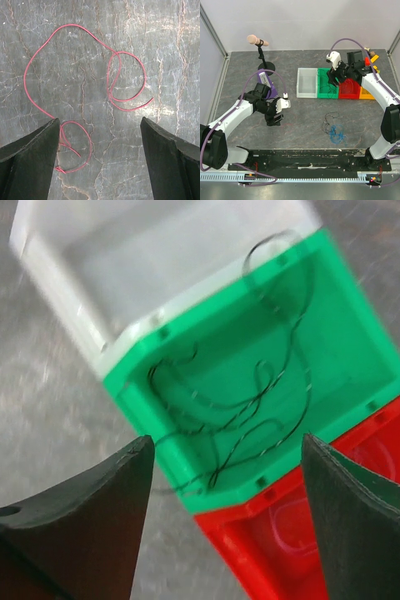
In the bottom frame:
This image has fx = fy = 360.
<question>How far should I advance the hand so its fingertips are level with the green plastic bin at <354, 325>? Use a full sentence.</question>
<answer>Only counting the approach direction, the green plastic bin at <354, 325> is forward of the fingertip plane by 4.7 in.</answer>
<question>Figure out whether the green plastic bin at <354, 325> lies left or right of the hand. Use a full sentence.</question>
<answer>With respect to the fingers, the green plastic bin at <354, 325> is located on the right.</answer>
